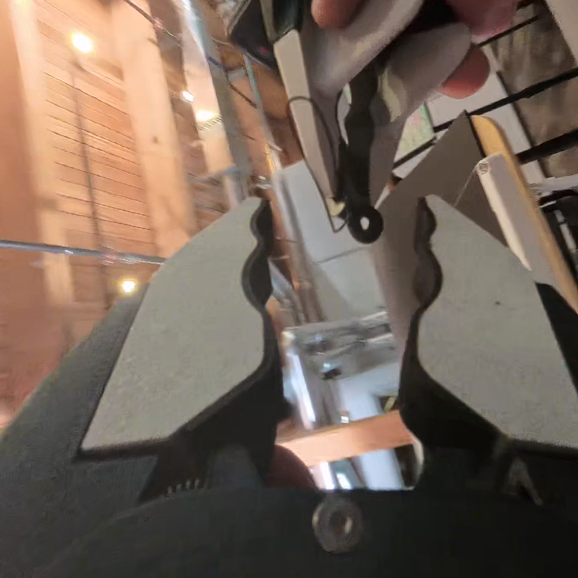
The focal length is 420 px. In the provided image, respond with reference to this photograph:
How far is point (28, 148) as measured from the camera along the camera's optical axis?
2586 mm

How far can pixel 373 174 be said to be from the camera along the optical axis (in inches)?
6.05

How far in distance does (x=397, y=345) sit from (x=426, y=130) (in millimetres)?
1056

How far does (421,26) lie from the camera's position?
153mm

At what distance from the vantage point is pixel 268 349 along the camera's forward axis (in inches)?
3.09

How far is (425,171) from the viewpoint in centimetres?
45.1

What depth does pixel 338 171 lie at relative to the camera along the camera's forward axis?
0.144m

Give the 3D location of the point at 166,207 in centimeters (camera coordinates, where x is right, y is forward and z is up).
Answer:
(-103.7, 373.0, 74.1)

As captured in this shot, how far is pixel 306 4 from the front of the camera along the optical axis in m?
0.144

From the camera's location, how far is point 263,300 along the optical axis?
10.8 centimetres

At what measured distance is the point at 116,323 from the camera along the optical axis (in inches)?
3.43

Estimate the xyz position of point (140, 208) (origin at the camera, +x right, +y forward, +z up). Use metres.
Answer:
(-1.254, 3.744, 0.731)

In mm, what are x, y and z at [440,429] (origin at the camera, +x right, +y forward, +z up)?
(26, 70, -23)
